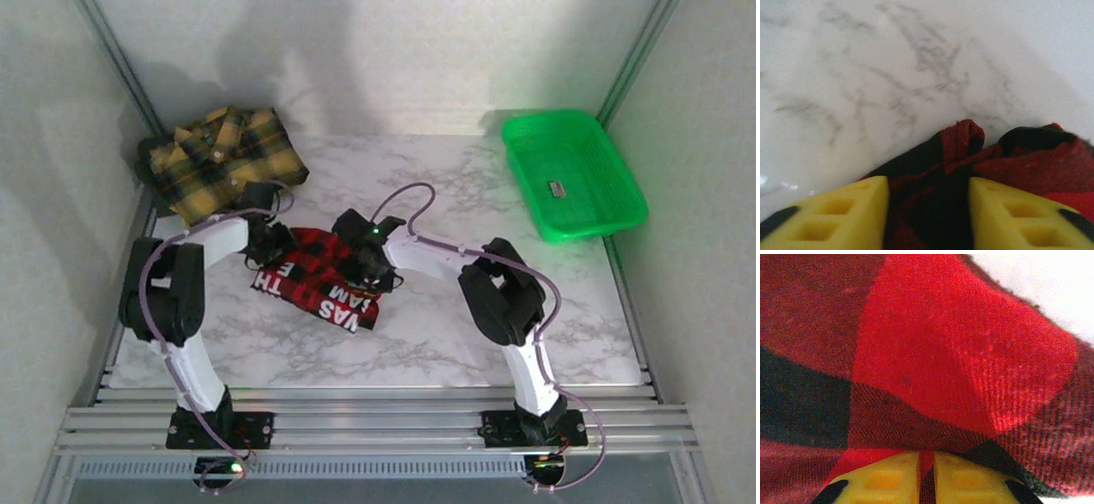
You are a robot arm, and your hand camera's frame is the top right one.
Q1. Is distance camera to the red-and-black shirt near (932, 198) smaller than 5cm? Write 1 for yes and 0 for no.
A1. 0

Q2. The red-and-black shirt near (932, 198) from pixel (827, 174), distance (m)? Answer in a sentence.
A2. A straight line from the red-and-black shirt near (932, 198) to pixel (827, 174) would be 0.047m long.

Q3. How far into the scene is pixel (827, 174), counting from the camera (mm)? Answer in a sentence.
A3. Pixel (827, 174) is at a depth of 89mm.

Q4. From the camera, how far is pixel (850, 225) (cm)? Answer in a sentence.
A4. Seen from the camera, pixel (850, 225) lies at a depth of 5.8cm.

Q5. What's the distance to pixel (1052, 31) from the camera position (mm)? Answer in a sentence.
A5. Pixel (1052, 31) lies at roughly 103mm from the camera.

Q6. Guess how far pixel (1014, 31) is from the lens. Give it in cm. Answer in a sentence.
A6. From the lens, pixel (1014, 31) is about 9.7cm away.

